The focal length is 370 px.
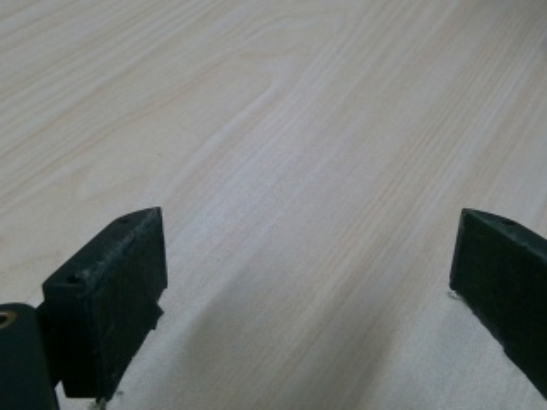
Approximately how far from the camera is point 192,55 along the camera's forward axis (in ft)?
0.601

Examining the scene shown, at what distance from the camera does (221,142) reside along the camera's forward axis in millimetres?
158

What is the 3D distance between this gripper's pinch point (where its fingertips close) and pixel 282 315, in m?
0.032

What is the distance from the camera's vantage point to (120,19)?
19.5 centimetres

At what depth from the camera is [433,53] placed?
19.0cm

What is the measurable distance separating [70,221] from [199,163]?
5.3cm

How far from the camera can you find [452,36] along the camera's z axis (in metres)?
0.198

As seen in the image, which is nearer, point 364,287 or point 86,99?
point 364,287

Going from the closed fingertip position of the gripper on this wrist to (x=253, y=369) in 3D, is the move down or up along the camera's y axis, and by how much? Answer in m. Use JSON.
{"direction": "down", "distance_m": 0.044}

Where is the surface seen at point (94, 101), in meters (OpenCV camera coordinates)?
(-0.080, -0.047, 0.167)

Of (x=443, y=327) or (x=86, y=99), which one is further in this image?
(x=86, y=99)

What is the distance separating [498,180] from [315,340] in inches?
4.03

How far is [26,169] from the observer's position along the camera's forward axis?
0.149m

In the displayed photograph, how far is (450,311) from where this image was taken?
12.6cm

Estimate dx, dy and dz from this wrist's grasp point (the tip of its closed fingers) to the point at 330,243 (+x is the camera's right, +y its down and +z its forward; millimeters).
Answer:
(10, 7, 24)

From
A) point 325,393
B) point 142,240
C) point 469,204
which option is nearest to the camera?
point 142,240

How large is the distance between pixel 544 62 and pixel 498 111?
0.050 metres

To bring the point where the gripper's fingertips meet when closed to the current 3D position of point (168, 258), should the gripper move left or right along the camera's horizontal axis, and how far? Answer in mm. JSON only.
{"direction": "left", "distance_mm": 48}

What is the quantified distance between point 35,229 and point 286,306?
0.097 m

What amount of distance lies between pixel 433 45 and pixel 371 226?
11.6cm

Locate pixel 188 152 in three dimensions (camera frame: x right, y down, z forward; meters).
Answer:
(-0.035, -0.022, 0.155)

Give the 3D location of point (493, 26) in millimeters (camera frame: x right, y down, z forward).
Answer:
(122, -99, 203)

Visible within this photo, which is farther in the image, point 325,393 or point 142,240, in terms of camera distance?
point 325,393

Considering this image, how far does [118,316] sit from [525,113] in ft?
0.626

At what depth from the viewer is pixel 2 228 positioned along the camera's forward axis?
0.449 ft

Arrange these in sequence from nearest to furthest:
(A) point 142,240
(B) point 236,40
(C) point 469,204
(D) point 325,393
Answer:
(A) point 142,240 < (D) point 325,393 < (C) point 469,204 < (B) point 236,40

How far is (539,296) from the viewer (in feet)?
0.228
